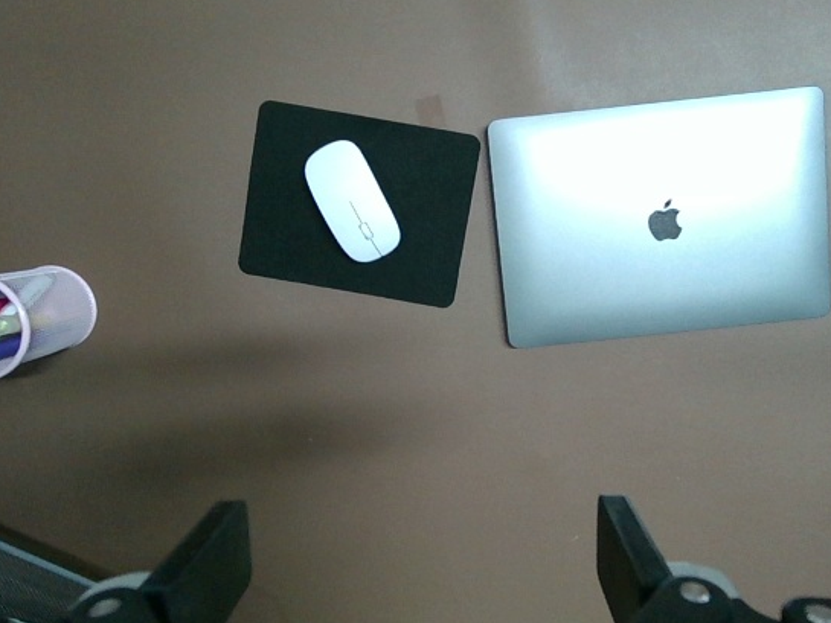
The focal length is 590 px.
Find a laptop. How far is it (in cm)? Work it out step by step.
Position in the image: (670, 217)
Edge pixels: (498, 235), (827, 200)
Apparent span = √((827 − 498)² + (235 − 200)²) = 331 px
True span ≈ 30.1 cm
Depth = focal length × true span ÷ apparent span = 590 × 30.1 ÷ 331 = 53.7 cm
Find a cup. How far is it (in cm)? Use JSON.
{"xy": [48, 316], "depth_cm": 51.2}
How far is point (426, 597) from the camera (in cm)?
58.9
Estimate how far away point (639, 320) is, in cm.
54.8
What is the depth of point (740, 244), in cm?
53.8
